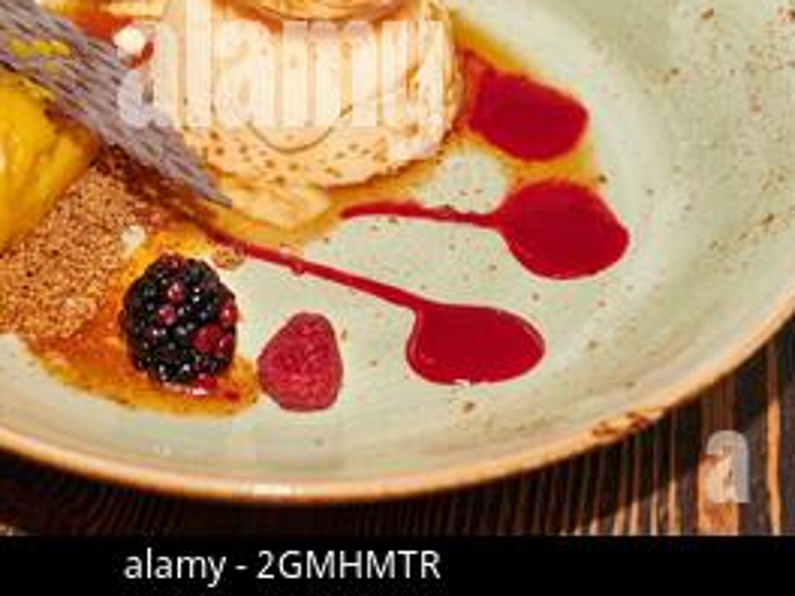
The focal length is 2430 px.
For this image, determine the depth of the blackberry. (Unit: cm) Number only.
51.7
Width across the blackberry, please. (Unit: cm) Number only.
2.4
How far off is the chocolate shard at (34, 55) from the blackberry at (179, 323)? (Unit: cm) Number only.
7.5
